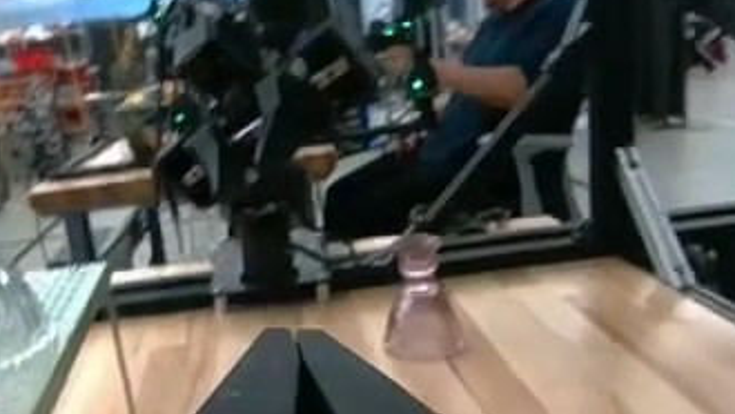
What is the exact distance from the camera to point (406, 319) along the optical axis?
2.224 feet

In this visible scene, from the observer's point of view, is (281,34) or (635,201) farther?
(635,201)

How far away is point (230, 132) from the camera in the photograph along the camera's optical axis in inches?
22.45

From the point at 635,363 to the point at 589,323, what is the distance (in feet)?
0.314

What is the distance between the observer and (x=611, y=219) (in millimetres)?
928

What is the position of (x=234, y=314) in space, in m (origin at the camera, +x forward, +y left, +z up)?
(0.803, 0.151, -0.122)

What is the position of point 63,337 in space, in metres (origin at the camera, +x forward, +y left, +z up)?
(0.346, 0.155, -0.066)

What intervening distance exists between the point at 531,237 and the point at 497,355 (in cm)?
31.5

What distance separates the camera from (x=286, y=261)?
842 mm

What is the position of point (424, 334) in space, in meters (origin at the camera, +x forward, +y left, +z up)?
(0.670, -0.049, -0.117)

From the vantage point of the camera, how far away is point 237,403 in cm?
7.7

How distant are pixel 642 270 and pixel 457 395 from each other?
363 millimetres

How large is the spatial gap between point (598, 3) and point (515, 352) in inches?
16.03

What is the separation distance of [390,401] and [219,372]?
0.607 metres

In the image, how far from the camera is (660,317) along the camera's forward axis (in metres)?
0.733

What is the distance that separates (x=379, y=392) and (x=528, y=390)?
55.0 centimetres

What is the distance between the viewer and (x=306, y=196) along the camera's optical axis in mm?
827

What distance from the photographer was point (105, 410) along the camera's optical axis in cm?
55.6

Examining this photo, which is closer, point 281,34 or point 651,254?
point 281,34

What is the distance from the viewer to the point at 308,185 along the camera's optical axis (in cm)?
82.0

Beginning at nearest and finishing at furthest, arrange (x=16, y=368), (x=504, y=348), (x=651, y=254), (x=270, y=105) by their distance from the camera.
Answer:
(x=16, y=368)
(x=270, y=105)
(x=504, y=348)
(x=651, y=254)

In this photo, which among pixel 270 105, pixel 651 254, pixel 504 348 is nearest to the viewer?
pixel 270 105

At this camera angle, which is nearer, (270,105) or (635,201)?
(270,105)
